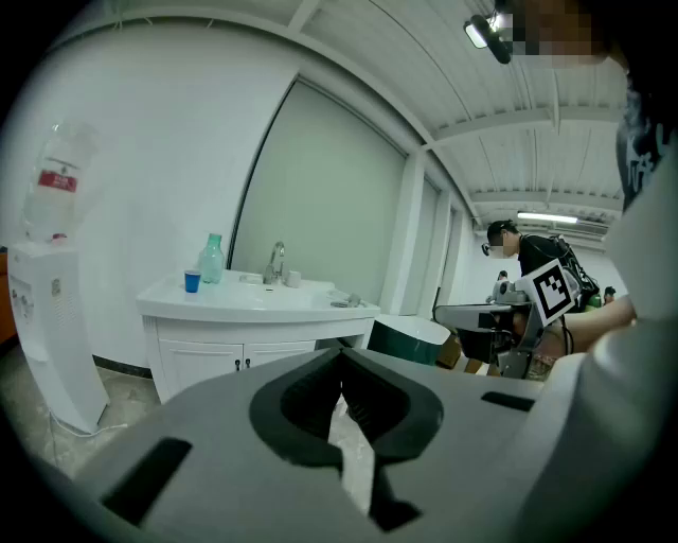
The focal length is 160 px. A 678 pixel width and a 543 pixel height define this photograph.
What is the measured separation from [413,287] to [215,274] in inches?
89.53

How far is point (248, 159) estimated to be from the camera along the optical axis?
0.767 meters

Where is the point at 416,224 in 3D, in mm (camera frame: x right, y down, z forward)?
(933, -551, 1784)

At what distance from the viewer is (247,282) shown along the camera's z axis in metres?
0.807

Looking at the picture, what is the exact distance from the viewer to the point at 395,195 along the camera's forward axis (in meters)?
1.730

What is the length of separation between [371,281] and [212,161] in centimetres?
165.4

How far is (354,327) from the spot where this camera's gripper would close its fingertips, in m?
0.704

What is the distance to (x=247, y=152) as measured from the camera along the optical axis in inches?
29.64

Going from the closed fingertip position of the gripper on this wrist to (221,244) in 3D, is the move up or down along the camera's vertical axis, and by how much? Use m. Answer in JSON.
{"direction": "up", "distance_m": 0.197}

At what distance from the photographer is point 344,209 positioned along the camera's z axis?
136.7 centimetres

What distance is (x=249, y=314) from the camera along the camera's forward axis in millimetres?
467

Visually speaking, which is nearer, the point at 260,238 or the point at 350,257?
the point at 260,238

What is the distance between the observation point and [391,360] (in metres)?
0.087

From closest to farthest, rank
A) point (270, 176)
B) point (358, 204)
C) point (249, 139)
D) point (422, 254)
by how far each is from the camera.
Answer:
1. point (249, 139)
2. point (270, 176)
3. point (358, 204)
4. point (422, 254)

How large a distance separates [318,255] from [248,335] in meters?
0.885

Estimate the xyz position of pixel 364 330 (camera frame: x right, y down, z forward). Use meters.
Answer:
(0.136, 0.325, 0.821)

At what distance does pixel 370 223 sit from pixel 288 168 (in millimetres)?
907

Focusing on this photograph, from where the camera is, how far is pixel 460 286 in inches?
116.26

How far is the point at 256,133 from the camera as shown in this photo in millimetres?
750

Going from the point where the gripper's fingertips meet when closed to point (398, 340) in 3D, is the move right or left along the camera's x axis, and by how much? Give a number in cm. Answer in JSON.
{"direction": "right", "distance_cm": 40.2}

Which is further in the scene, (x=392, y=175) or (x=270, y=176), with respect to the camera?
(x=392, y=175)

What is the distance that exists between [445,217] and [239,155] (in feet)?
8.924

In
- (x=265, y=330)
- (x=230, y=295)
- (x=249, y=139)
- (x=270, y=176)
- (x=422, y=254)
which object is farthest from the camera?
(x=422, y=254)

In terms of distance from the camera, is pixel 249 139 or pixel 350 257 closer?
pixel 249 139

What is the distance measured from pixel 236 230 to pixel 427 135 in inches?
87.96

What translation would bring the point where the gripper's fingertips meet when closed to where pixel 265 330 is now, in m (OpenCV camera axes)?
(-0.275, 0.165, 0.415)

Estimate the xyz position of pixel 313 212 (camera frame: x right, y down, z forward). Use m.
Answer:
(-0.209, -0.451, 1.209)
